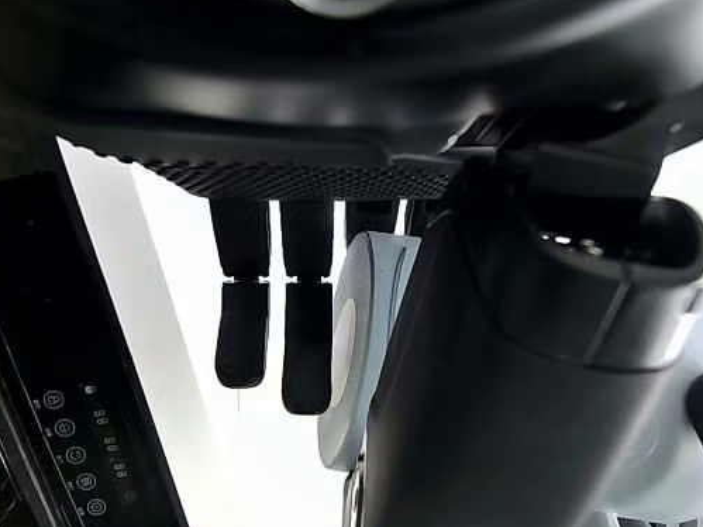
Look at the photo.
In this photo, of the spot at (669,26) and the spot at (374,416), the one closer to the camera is the spot at (669,26).
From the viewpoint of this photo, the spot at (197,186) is 3 inches away.
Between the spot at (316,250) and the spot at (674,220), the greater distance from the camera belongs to the spot at (316,250).
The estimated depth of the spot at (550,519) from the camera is 3 inches.
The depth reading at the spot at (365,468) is 4 inches.
